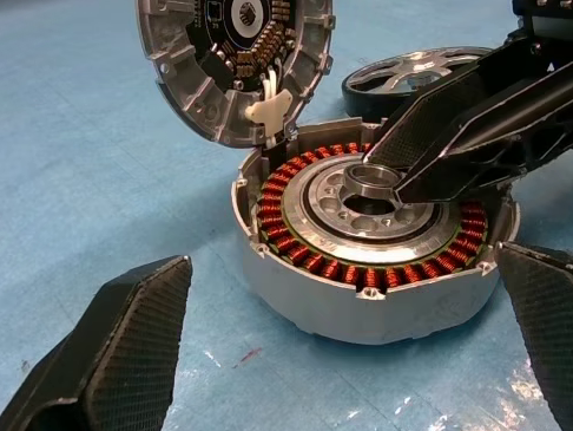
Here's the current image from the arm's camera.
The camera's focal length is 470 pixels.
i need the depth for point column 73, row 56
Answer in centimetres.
The camera is 30.1 cm from point column 73, row 56.
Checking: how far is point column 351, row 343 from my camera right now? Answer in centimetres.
I'd say 14.3 cm.
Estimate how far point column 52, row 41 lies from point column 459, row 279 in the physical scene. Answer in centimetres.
Around 31.3 cm.
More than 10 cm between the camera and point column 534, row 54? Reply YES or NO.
YES
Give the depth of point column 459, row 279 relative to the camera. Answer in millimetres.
About 125 mm from the camera.
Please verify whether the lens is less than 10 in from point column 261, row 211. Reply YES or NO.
YES
